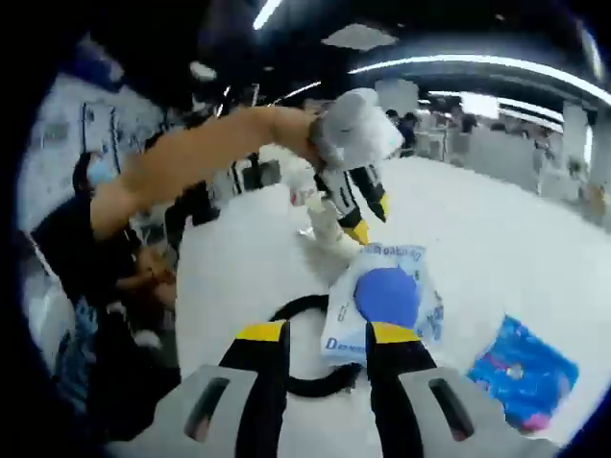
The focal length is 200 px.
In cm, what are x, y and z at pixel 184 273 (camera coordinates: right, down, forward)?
(-24.8, 8.7, 35.6)

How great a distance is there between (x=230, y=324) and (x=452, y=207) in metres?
0.536

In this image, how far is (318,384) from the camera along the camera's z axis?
0.501ft

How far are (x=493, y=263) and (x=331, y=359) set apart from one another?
1.007 ft

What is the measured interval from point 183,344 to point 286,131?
0.318m

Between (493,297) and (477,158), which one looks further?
(477,158)

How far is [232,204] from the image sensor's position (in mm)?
638

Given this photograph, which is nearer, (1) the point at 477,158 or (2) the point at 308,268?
(2) the point at 308,268

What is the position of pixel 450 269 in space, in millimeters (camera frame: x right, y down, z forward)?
(220, 62, 250)

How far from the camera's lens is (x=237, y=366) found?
0.212 feet

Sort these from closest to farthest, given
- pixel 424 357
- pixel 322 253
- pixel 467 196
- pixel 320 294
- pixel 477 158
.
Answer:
pixel 424 357 → pixel 320 294 → pixel 322 253 → pixel 467 196 → pixel 477 158

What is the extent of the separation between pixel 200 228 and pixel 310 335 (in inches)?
17.93

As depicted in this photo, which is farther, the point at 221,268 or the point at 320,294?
the point at 221,268

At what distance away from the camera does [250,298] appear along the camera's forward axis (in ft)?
0.920

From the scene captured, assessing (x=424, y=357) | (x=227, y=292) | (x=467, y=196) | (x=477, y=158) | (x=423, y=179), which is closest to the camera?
(x=424, y=357)

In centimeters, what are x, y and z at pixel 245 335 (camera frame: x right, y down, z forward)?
(-3.1, 5.3, 8.9)

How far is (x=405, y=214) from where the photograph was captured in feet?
1.374

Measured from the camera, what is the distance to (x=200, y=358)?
7.70 inches

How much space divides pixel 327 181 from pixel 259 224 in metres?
0.276

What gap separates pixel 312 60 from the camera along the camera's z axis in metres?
3.281

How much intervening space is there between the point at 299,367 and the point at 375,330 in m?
0.135

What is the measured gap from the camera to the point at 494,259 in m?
0.235

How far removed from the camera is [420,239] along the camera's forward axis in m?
0.330
